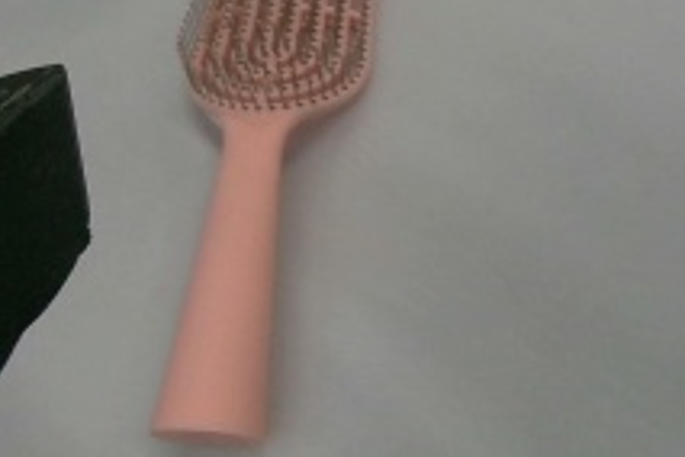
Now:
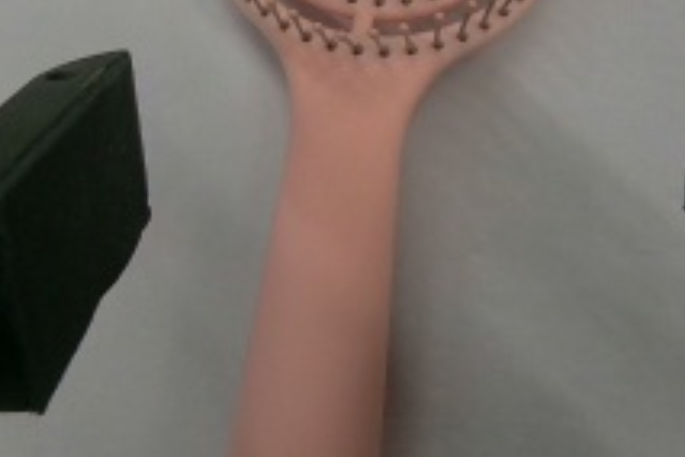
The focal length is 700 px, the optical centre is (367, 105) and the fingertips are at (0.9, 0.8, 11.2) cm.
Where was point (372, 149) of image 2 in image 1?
[265, 149]
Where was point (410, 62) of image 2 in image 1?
[286, 111]
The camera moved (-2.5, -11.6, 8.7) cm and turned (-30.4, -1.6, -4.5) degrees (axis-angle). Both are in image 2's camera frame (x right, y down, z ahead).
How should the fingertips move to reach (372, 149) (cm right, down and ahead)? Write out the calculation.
Match in image 1: (265, 149)
Lens distortion: small
Without the rotation = (265, 149) rotated by (30.4, 1.6, 4.5) degrees = (287, -257)
Disparity in y = -257 − 149 = -406 px
Pixels from centre = -257 − 105 = -362 px
Depth = (focal length × move down − pixels from centre × move ahead) / disparity = (700 × (-11.6) − (-362) × 8.7) / (-406) = (-8120 − (-3149.4)) / (-406) = -4970.6 / (-406) = 12.2 cm
Right of the camera = (x − centre x) × depth / focal length = (372 − 367) × 12.2 / 700 = 0.1 cm
Down from the camera = (y − centre y) × depth / focal length = (149 − 105) × 12.2 / 700 = 0.8 cm
Offset = (right, down, depth) − fingertips = (0.1, 0.8, 12.2) − (0.9, 0.8, 11.2) = (-0.8, 0.0, 1.0) cm
Would closing now pinch that exact spot? maybe
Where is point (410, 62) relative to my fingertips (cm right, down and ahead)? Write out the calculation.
Match in image 1: (286, 111)
Lens distortion: small
Without the rotation = (286, 111) rotated by (30.4, 1.6, 4.5) degrees = (311, -304)
Disparity in y = -304 − 62 = -366 px
Pixels from centre = -304 − 105 = -409 px
Depth = (focal length × move down − pixels from centre × move ahead) / disparity = (700 × (-11.6) − (-409) × 8.7) / (-366) = (-8120 − (-3558.3)) / (-366) = -4561.7 / (-366) = 12.5 cm
Right of the camera = (x − centre x) × depth / focal length = (410 − 367) × 12.5 / 700 = 0.8 cm
Down from the camera = (y − centre y) × depth / focal length = (62 − 105) × 12.5 / 700 = -0.8 cm
Offset = (right, down, depth) − fingertips = (0.8, -0.8, 12.5) − (0.9, 0.8, 11.2) = (-0.1, -1.6, 1.3) cm
Would closing now pinch that exact spot? no
